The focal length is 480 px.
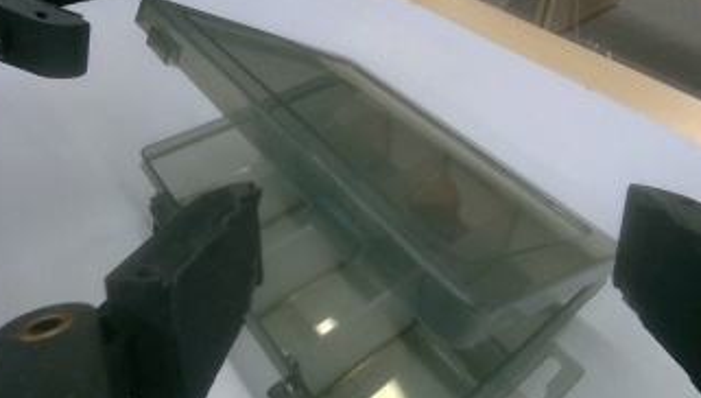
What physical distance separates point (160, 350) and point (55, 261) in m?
0.231

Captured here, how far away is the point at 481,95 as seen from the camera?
0.356m

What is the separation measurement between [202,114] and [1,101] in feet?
0.469

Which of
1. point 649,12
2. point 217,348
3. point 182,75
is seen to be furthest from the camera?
point 649,12

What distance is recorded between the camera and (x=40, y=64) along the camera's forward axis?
15.3 centimetres

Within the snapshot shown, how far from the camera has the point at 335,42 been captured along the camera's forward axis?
1.350ft

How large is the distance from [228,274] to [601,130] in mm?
321

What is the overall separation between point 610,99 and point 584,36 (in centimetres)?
169.0

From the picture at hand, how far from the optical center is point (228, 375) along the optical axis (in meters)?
0.214

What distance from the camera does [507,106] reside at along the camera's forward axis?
345mm

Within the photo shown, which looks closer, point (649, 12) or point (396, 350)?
point (396, 350)

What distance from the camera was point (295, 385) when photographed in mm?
167

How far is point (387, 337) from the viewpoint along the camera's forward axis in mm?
220

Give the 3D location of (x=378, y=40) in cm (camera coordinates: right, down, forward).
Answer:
(2.6, -14.1, 41.5)

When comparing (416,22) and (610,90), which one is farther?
(416,22)

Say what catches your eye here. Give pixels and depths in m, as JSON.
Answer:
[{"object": "divided tray", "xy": [337, 318], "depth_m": 0.230}]

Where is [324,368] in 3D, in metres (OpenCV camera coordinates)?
(-0.011, 0.073, 0.211)

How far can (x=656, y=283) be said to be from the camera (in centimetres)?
7.7
